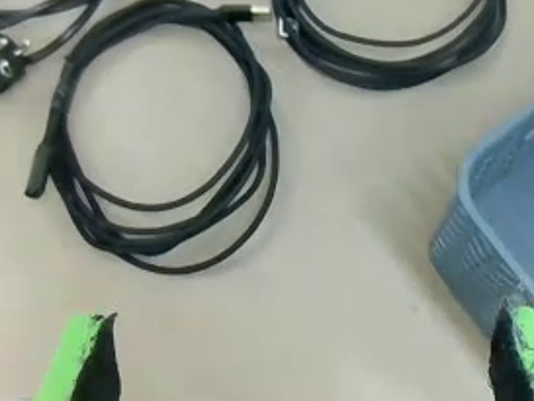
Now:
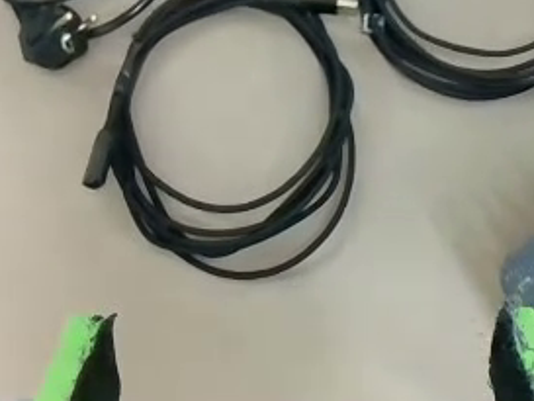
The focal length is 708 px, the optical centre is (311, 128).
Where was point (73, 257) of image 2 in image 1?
[21, 266]
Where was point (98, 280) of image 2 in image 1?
[46, 288]
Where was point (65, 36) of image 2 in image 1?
[3, 62]
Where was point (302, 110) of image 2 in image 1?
[225, 111]
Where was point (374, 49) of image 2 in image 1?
[291, 52]
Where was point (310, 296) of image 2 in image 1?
[246, 284]
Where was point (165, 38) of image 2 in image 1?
[95, 58]
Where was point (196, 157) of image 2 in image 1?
[130, 164]
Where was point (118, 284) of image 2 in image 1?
[65, 290]
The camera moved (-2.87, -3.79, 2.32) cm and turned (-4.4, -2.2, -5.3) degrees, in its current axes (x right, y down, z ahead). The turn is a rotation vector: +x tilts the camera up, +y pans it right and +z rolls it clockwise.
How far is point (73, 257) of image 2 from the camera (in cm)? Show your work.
In image 1: (21, 266)
Lens distortion: too large to triangulate
Estimated depth ≈ 39.7 cm
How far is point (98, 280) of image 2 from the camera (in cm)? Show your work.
In image 1: (46, 288)
Lens distortion: too large to triangulate
Estimated depth ≈ 39.4 cm
